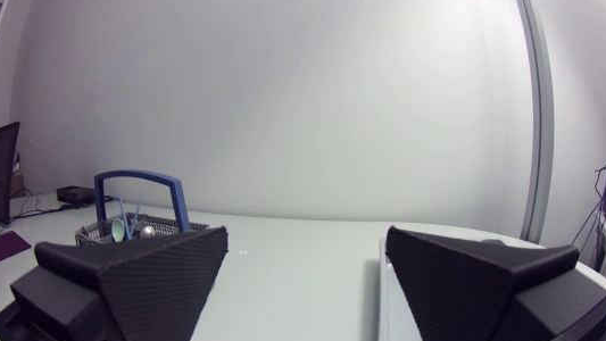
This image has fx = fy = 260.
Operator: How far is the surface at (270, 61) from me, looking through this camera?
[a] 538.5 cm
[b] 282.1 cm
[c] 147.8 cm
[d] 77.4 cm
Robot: d
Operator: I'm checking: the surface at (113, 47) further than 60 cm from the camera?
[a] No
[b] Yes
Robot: b
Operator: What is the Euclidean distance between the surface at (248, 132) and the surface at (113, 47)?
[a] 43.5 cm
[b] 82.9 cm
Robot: b
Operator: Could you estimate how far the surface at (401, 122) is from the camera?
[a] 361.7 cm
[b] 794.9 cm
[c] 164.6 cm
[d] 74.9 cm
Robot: d
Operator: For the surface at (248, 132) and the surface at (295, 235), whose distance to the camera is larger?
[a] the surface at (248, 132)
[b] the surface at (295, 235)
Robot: a
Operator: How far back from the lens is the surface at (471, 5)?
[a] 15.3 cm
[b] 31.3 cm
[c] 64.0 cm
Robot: c
